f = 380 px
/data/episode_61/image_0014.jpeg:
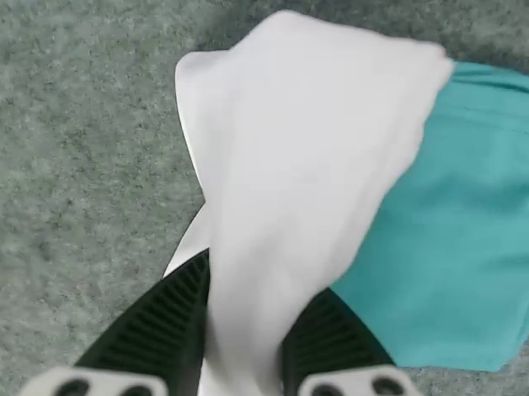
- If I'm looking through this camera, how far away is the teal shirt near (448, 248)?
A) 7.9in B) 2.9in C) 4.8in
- A)
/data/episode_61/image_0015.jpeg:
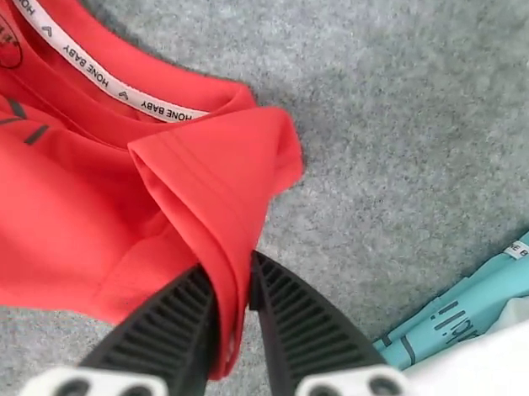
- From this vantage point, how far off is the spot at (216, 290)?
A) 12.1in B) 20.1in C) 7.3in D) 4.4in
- D)
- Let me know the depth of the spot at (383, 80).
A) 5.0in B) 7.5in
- B)
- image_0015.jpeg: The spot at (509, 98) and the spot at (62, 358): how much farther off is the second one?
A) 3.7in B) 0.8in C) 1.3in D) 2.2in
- C)
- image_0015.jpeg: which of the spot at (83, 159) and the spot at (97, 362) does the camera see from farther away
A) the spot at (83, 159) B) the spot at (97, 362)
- A)
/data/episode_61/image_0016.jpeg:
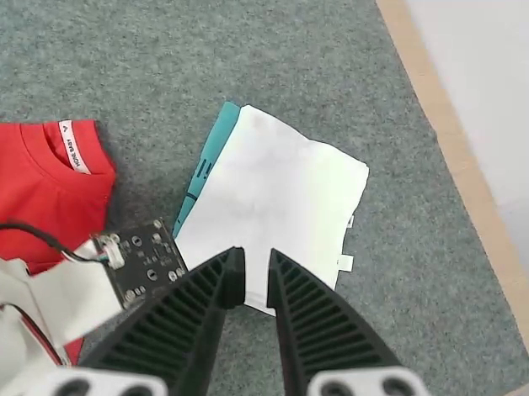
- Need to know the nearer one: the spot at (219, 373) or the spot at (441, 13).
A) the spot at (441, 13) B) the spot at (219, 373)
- B)
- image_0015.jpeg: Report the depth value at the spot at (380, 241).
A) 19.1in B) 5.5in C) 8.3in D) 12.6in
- C)
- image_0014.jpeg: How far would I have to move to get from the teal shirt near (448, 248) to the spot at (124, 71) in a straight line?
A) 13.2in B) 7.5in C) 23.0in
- B)
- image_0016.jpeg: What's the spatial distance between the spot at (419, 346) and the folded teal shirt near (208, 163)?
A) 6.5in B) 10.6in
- B)
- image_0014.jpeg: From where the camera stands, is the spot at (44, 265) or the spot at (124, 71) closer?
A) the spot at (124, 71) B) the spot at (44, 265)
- A)
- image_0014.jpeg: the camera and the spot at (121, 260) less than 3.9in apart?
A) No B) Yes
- A)
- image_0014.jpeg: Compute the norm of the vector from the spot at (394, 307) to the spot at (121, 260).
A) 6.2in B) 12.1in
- A)
